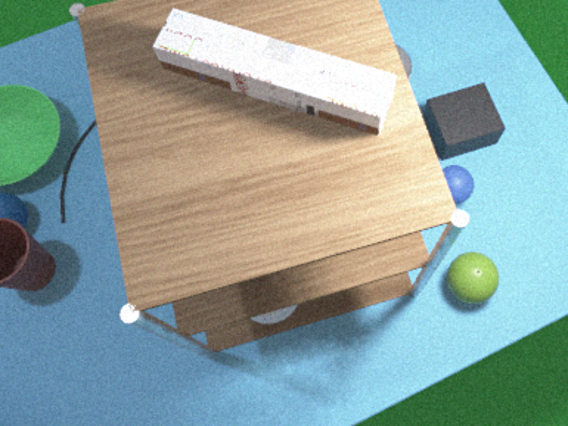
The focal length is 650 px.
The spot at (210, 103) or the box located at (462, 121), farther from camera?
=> the box located at (462, 121)
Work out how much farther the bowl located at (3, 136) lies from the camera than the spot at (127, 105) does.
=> 40.4 cm
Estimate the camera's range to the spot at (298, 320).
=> 89.7 cm
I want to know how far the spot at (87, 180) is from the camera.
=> 98.9 cm
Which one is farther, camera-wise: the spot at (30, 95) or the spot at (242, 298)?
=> the spot at (30, 95)
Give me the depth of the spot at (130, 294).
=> 55.9 cm
